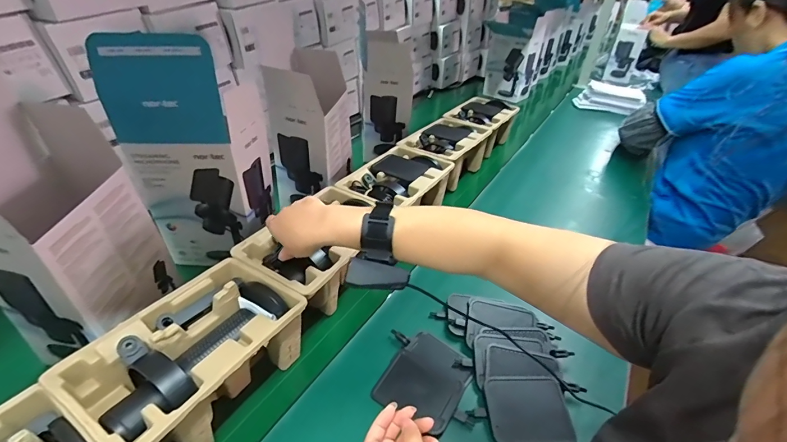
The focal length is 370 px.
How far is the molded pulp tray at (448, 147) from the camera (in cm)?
92.8
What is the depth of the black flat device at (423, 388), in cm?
49.1
